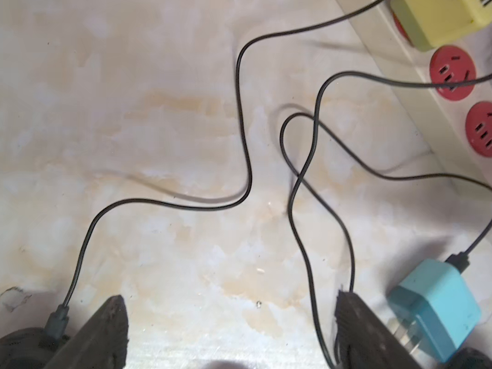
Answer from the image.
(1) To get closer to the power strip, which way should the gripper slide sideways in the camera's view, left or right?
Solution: right
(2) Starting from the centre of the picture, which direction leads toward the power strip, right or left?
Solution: right
